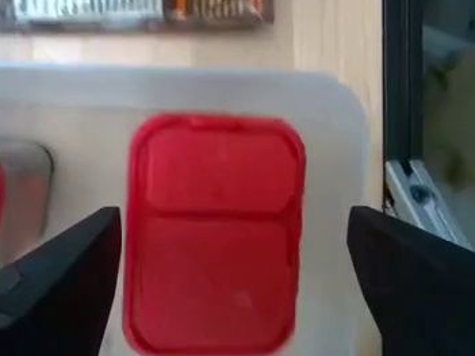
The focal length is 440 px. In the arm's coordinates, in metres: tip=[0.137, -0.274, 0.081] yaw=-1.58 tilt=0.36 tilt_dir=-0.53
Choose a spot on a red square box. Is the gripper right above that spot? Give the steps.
Red square box: pixel (214, 230)
Where the gripper would land: (227, 227)
Offset right in the image ≈ -0.004 m
Offset up in the image ≈ 0.000 m
Image right, in the arm's axes = (cos(yaw), sin(yaw)) = (cos(-1.58), sin(-1.58)) = (-0.009, -1.000)
Image up, in the arm's axes = (-sin(yaw), cos(yaw)) = (1.000, -0.009)
Move = offset right × image right + offset up × image up = -0.004 × (-0.009, -1.000) + 0.000 × (1.000, -0.009) = (0.000, 0.004) m
Goal = tip + move = (0.137, -0.274) + (0.000, 0.004) = (0.137, -0.270) m
Length of the move = √(0.000² + 0.004²) = 0.004 m
Lined up (within 0.02 m)? 0.004 < 0.02, so yes
